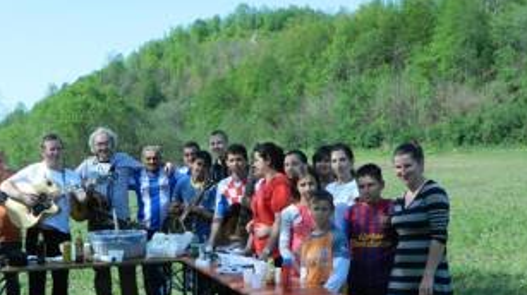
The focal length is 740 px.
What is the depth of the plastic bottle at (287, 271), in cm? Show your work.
Edges: (287, 259), (288, 287)
True size ≈ 20.6 cm
Apparent size = √((288 − 287)² + (287 − 259)²) = 28 px
Distance = focal length × true size / apparent size = 740 × 20.6 / 28 = 544.4 cm
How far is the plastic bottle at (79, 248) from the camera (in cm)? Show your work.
Edges: (78, 235), (79, 262)
True size ≈ 25.2 cm
Apparent size = √((79 − 78)² + (262 − 235)²) = 27 px
Distance = focal length × true size / apparent size = 740 × 25.2 / 27 = 690.7 cm
